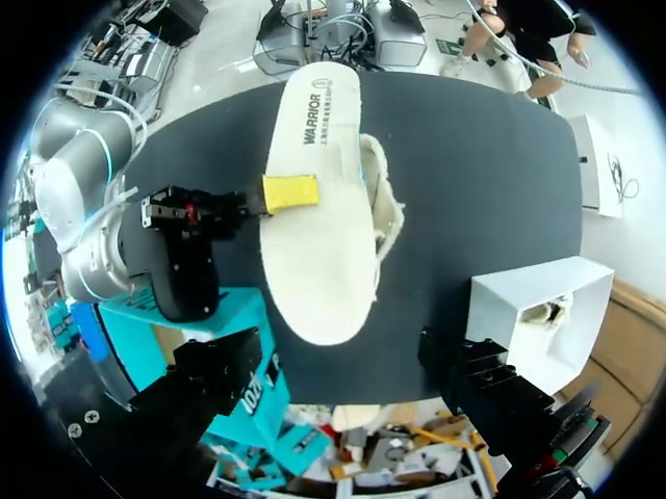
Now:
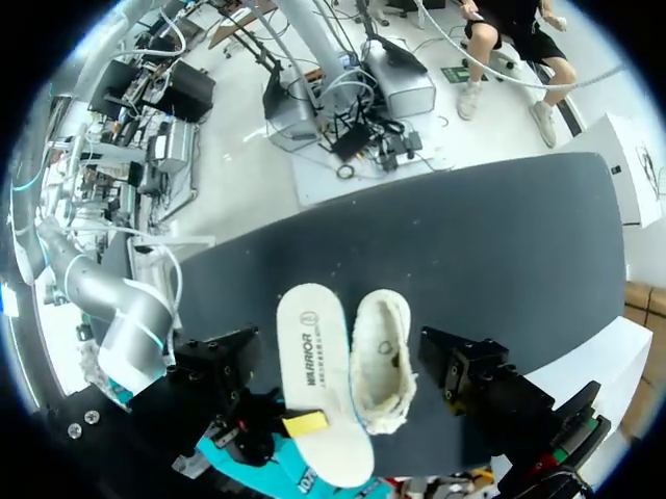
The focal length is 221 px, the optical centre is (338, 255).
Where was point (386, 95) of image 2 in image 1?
[379, 41]
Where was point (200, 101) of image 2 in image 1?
[189, 25]
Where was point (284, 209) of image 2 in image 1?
hidden
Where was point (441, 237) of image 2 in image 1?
[421, 114]
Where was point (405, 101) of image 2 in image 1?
[394, 51]
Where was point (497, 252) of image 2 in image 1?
[469, 140]
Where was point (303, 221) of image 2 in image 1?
hidden
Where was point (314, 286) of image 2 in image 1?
[333, 62]
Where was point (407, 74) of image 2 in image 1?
[404, 30]
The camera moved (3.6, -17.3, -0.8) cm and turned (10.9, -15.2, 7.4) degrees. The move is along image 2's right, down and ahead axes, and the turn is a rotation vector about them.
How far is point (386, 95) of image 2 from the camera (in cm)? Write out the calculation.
Match in image 1: (379, 41)
Lens distortion: too large to triangulate
Estimated depth ≈ 72.0 cm
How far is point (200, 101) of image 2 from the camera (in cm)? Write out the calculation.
Match in image 1: (189, 25)
Lens distortion: too large to triangulate
Estimated depth ≈ 125.8 cm
